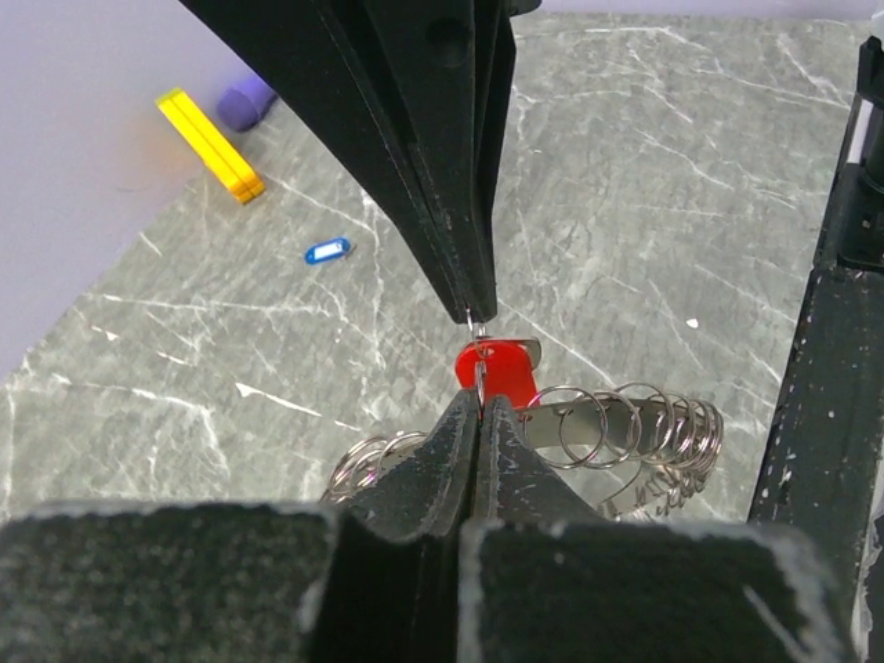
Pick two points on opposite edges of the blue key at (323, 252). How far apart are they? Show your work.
True size ≈ 5.0 cm
Edges: (304, 258), (350, 244)
Size in the image = sqrt((350 - 304)^2 + (258 - 244)^2) = 48 px
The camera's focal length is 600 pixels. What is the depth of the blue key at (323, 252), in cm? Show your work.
Distance = focal length * true size / size in the image = 600 * 5.0 / 48 = 62.5 cm
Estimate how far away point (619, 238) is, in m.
0.530
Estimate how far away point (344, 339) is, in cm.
53.6
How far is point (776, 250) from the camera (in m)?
0.487
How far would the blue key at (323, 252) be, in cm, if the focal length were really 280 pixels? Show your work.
Distance = focal length * true size / size in the image = 280 * 5.0 / 48 = 29.2 cm
